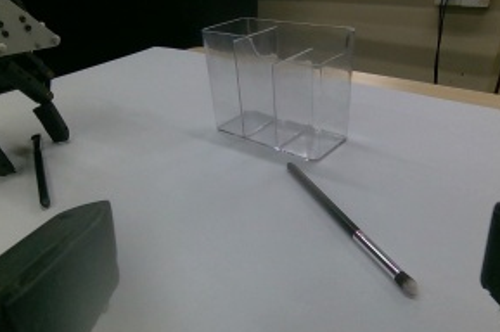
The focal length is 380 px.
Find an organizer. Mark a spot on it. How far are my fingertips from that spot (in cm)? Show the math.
Where the fingertips would meet: pixel (294, 209), depth ≈ 11.2 cm
Organizer: pixel (279, 63), depth ≈ 29.8 cm
Ahead = object depth - fingertip depth = 29.8 - 11.2 = 18.6 cm
Right of the fingertips ≈ 0.3 cm
Down from the fingertips ≈ -10.5 cm
Total distance = sqrt(ahead^2 + right^2 + down^2) = sqrt(18.6^2 + 0.3^2 + (-10.5)^2) = 21.4 cm
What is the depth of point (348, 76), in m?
0.318
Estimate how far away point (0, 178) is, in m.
0.341
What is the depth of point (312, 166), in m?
0.322
